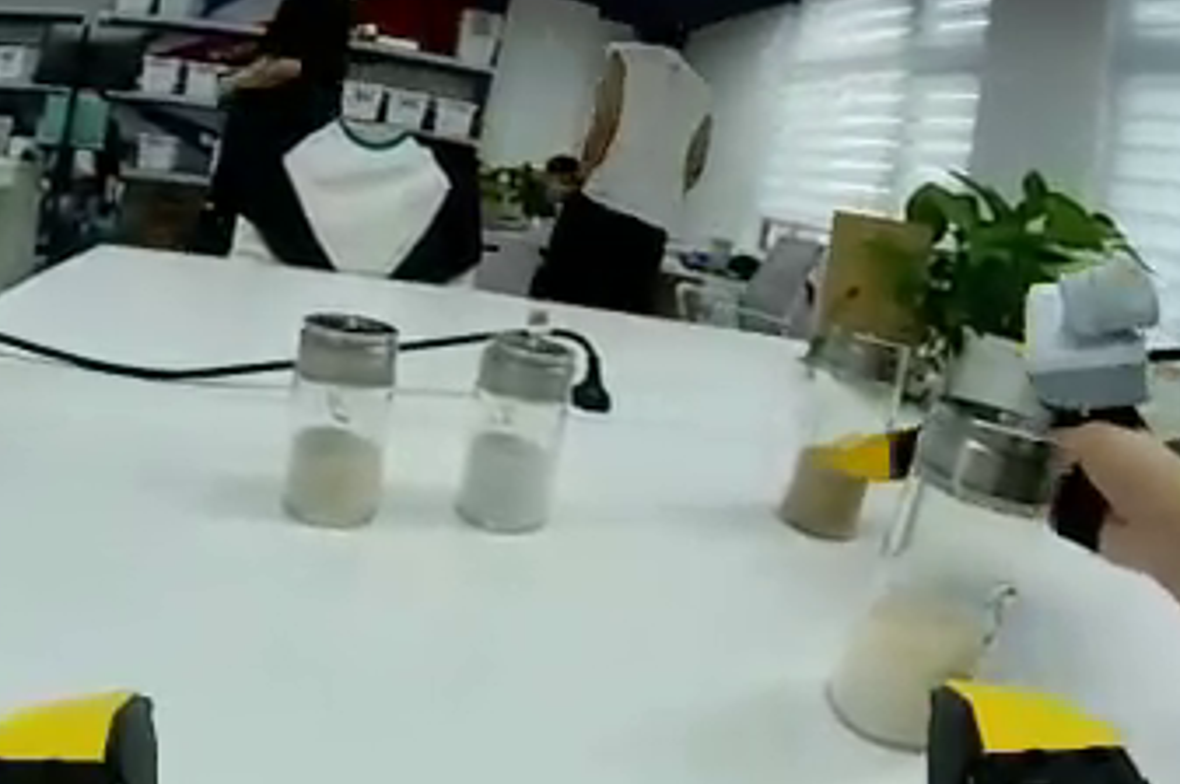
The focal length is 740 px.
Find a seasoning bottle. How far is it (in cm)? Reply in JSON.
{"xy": [341, 376], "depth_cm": 30.1}
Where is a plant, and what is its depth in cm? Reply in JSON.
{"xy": [996, 246], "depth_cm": 81.5}
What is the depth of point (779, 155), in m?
3.95
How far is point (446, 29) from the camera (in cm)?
459.8
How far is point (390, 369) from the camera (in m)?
0.32
